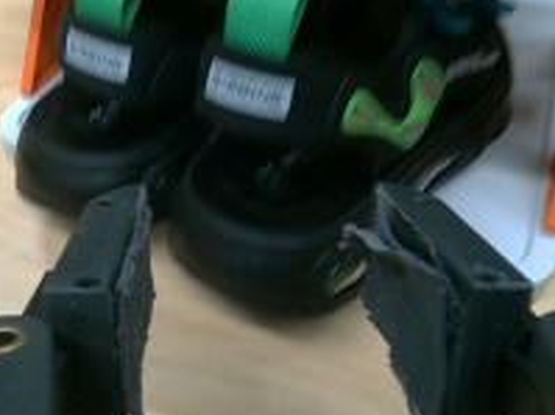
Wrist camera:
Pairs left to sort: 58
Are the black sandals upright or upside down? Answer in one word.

Upright

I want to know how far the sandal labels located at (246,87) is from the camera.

18.2cm

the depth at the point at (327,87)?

17.8cm

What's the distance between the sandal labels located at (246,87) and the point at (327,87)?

2.4cm

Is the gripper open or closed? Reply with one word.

Open

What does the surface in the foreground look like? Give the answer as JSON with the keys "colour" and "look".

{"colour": "light tan", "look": "wood-like"}

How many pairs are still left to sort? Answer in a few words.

58 pairs

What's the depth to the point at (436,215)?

9.7cm

